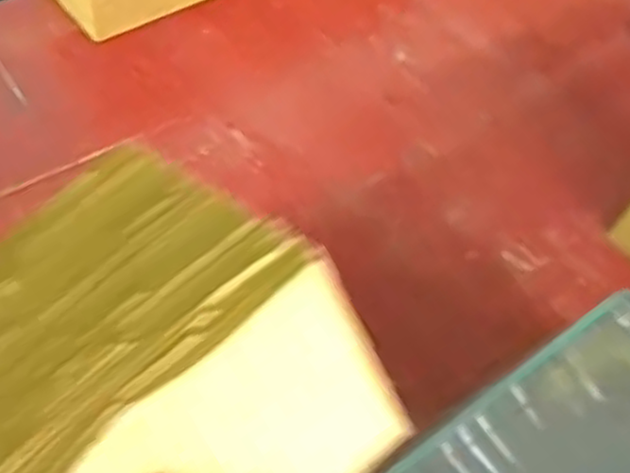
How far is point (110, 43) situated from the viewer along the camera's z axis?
27.44 inches

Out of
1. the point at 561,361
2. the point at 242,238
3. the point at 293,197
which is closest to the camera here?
the point at 242,238

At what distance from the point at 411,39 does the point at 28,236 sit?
1.754 feet

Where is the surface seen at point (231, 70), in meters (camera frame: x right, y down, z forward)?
(-0.078, -0.157, 0.691)

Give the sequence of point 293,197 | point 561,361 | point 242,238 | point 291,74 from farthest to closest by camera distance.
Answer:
point 291,74 > point 293,197 > point 561,361 > point 242,238

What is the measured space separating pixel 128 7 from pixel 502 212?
386mm

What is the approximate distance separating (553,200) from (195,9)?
380mm

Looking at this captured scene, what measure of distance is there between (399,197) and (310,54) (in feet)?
0.56

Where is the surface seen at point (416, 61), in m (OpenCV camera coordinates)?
(0.096, -0.170, 0.733)

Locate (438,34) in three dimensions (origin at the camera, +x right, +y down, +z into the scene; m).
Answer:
(0.123, -0.204, 0.763)

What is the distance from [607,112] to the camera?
75.4 centimetres

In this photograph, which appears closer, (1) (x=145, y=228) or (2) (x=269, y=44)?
(1) (x=145, y=228)

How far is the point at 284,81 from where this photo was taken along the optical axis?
0.69 metres

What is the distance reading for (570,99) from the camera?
29.71 inches

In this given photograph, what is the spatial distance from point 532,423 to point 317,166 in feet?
0.91

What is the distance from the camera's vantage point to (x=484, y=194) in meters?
0.66

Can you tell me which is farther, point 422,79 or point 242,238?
point 422,79

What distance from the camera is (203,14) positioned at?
0.73 meters

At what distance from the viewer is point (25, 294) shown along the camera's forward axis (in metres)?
0.27

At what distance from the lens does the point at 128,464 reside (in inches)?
9.81

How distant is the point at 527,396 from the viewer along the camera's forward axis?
18.05 inches

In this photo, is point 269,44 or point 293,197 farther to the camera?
point 269,44

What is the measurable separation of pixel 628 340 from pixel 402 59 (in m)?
0.36
